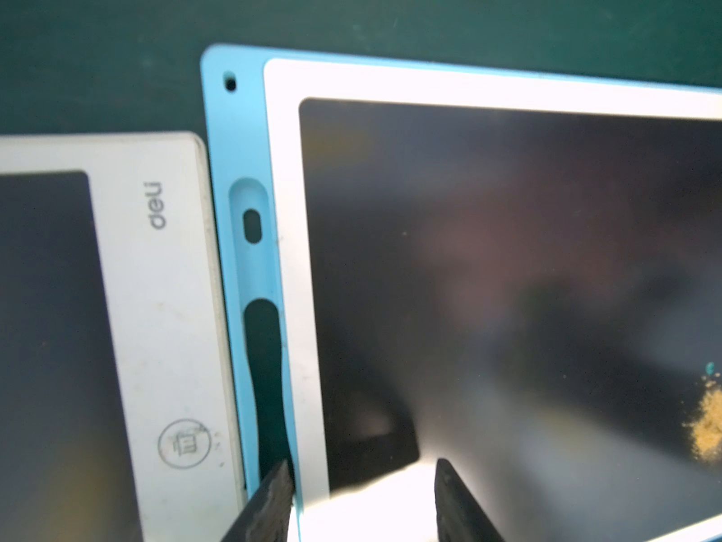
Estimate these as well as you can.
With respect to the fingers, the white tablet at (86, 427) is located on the left.
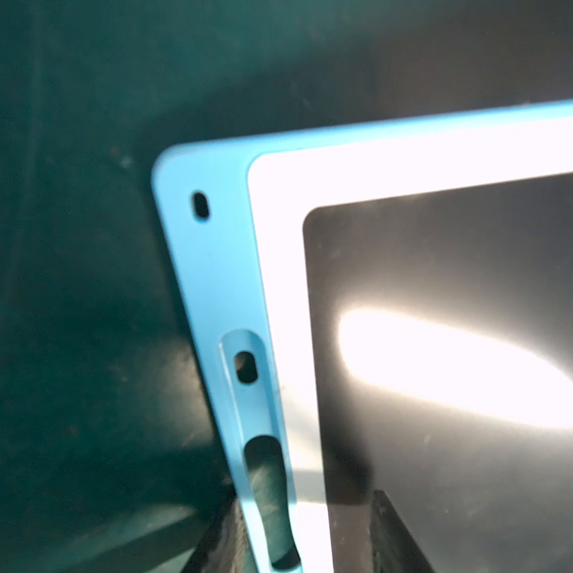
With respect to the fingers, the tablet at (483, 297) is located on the right.
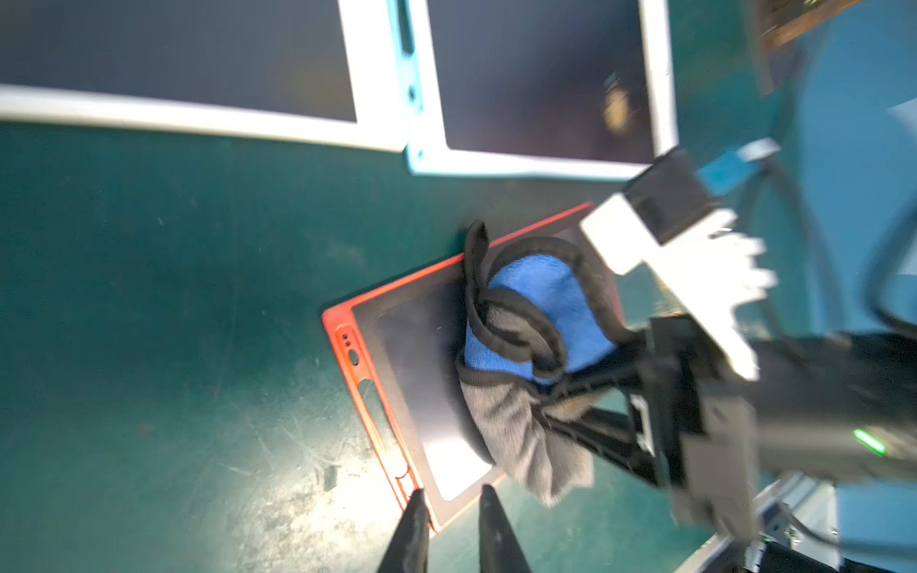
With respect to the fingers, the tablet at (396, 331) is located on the left.
